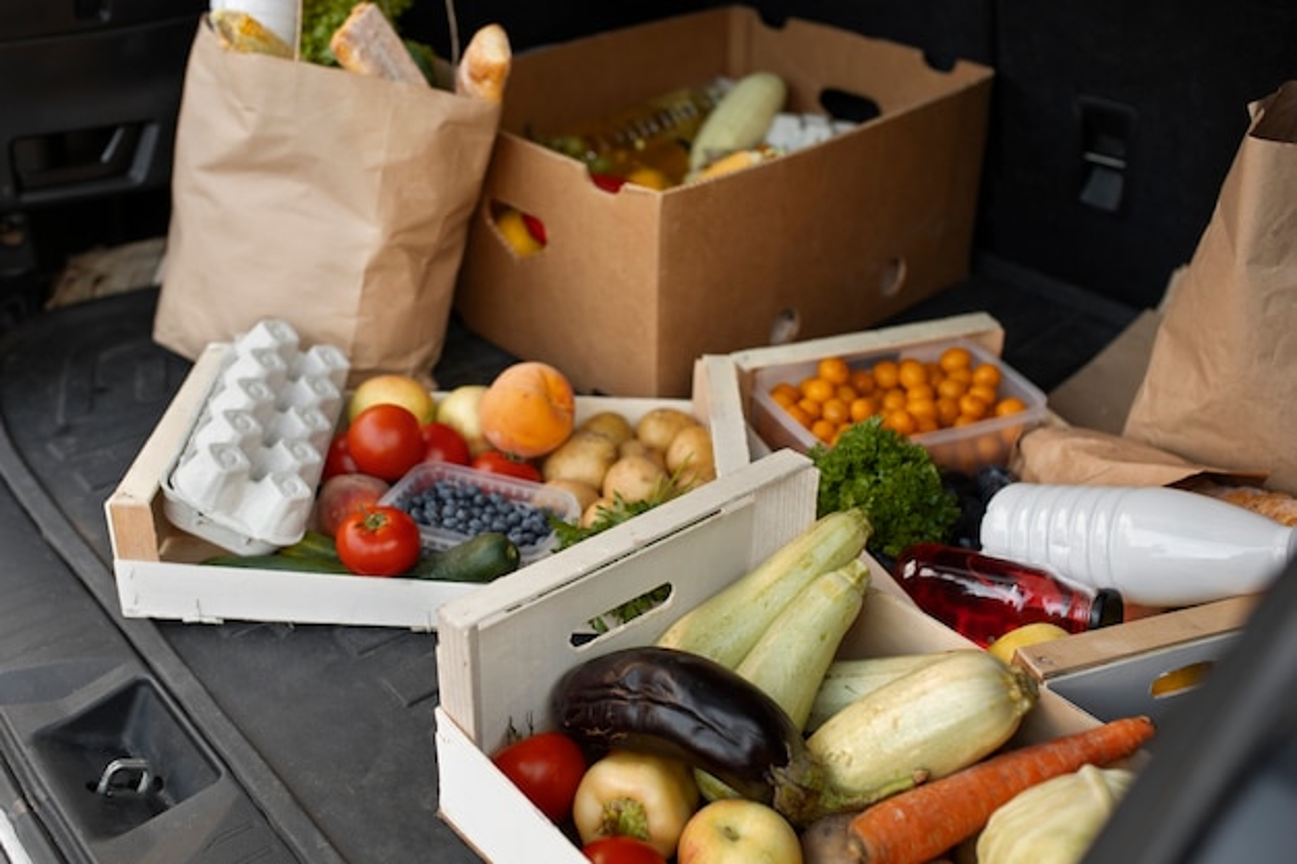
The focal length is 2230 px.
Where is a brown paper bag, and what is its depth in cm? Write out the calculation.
Position in the image: (320, 208)
Endpoints: (175, 179), (465, 233)
Apparent span = sqrt((465 - 175)**2 + (233 - 179)**2) = 295 px
Real span ~ 25.3 cm
Depth = focal length * real span / apparent span = 2230 * 25.3 / 295 = 191.3 cm
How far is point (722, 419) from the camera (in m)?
1.815
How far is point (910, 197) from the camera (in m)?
2.129
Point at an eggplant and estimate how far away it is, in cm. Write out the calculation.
Position in the image: (686, 717)
Endpoints: (564, 676), (815, 771)
Apparent span = sqrt((815 - 564)**2 + (771 - 676)**2) = 268 px
Real span ~ 17.1 cm
Depth = focal length * real span / apparent span = 2230 * 17.1 / 268 = 142.3 cm
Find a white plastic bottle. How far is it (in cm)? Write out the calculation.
Position in the image: (1140, 541)
Endpoints: (983, 521), (1289, 558)
Apparent span = sqrt((1289 - 983)**2 + (558 - 521)**2) = 308 px
Real span ~ 22.8 cm
Depth = focal length * real span / apparent span = 2230 * 22.8 / 308 = 165.1 cm
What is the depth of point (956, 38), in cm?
220.6
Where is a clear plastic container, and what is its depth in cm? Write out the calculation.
Position in the image: (937, 442)
Endpoints: (753, 400), (1043, 417)
Apparent span = sqrt((1043 - 753)**2 + (417 - 400)**2) = 290 px
Real span ~ 24.5 cm
Depth = focal length * real span / apparent span = 2230 * 24.5 / 290 = 188.4 cm
